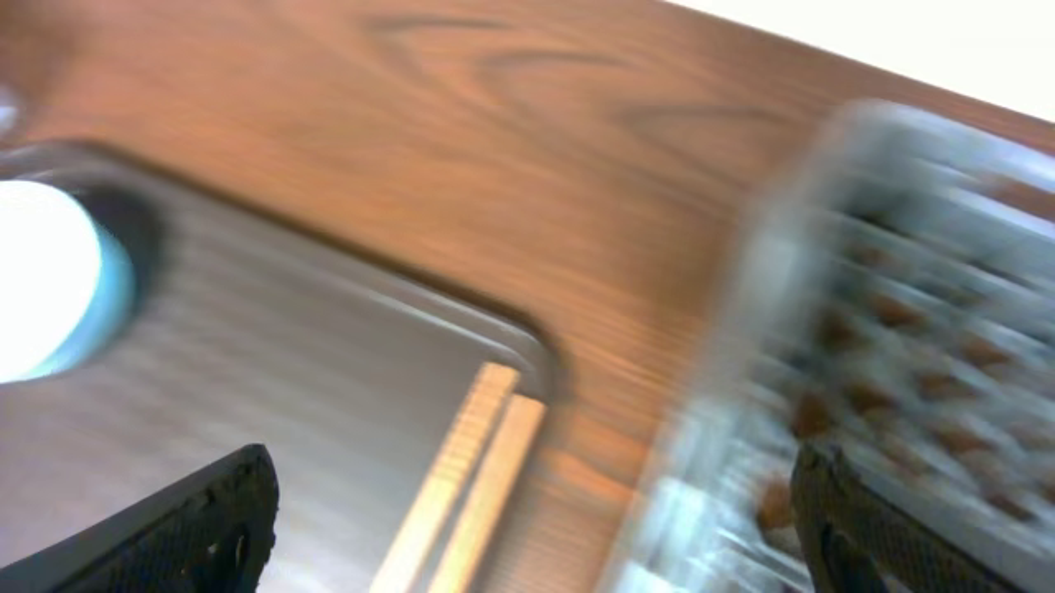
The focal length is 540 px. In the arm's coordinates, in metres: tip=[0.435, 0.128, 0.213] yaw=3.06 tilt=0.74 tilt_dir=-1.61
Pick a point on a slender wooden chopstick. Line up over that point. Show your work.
Slender wooden chopstick: pixel (506, 452)
Where the gripper would land: (538, 472)
Error right in the picture: about -0.018 m
Error up in the picture: about 0.012 m
Picture right, in the arm's axes = (cos(yaw), sin(yaw)) = (cos(3.06), sin(3.06)) = (-0.997, 0.082)
Picture up, in the arm's axes = (-sin(yaw), cos(yaw)) = (-0.082, -0.997)
Move = error right * picture right + error up * picture up = -0.018 * (-0.997, 0.082) + 0.012 * (-0.082, -0.997) = (0.017, -0.013) m
Target = tip + move = (0.435, 0.128) + (0.017, -0.013) = (0.452, 0.115) m
Length of the move = sqrt(0.017^2 + (-0.013)^2) = 0.021 m
Lined up to begin with (within 0.02 m)? 0.021 >= 0.02, so no
